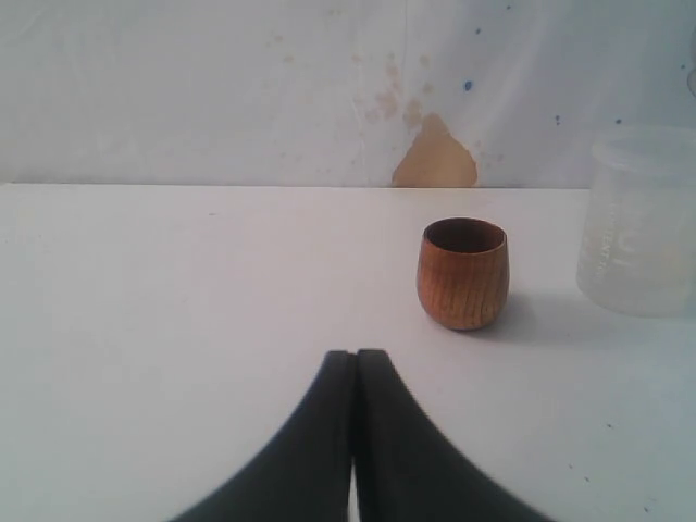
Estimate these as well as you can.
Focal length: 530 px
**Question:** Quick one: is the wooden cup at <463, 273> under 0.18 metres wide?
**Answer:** Yes

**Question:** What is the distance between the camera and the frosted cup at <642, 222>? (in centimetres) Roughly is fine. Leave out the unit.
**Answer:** 43

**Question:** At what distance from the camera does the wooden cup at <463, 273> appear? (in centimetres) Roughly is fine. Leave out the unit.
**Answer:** 41

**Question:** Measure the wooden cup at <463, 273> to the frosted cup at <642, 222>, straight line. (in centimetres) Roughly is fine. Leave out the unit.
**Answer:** 15

